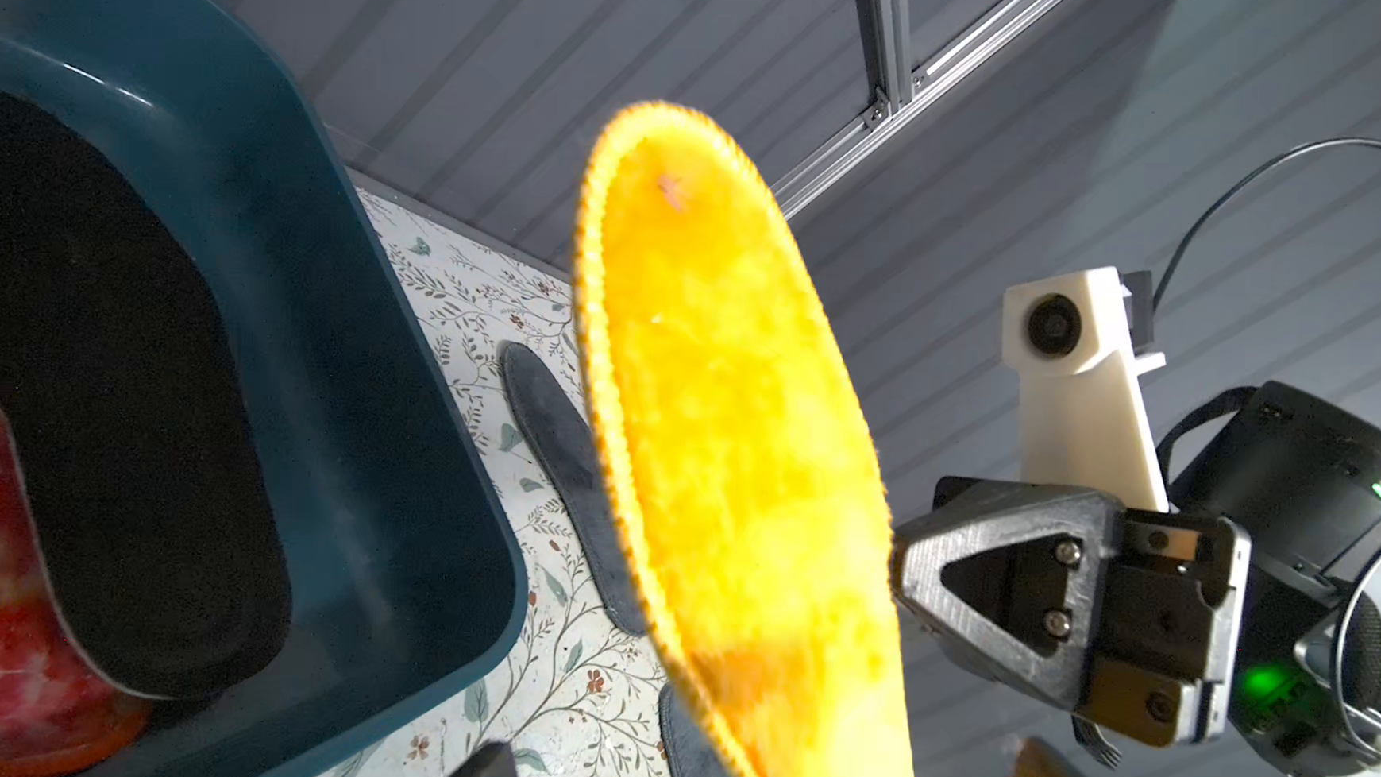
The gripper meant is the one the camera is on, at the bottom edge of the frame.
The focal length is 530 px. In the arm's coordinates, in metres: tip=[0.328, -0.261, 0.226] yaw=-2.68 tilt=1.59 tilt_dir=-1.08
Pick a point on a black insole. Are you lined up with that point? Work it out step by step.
Black insole: at (198, 635)
Where the gripper would land, going straight down: (758, 768)
Offset right in the picture: about -0.084 m
Offset up in the picture: about 0.076 m
Picture right, in the arm's axes = (cos(yaw), sin(yaw)) = (cos(-2.68), sin(-2.68)) = (-0.895, -0.445)
Picture up, in the arm's axes = (-sin(yaw), cos(yaw)) = (0.445, -0.895)
Move = offset right * picture right + offset up * picture up = -0.084 * (-0.895, -0.445) + 0.076 * (0.445, -0.895) = (0.109, -0.031) m
New position = tip + move = (0.328, -0.261) + (0.109, -0.031) = (0.437, -0.292) m
Distance to move = sqrt(0.109^2 + (-0.031)^2) = 0.113 m
Lined up (within 0.02 m)? 0.113 >= 0.02, so no
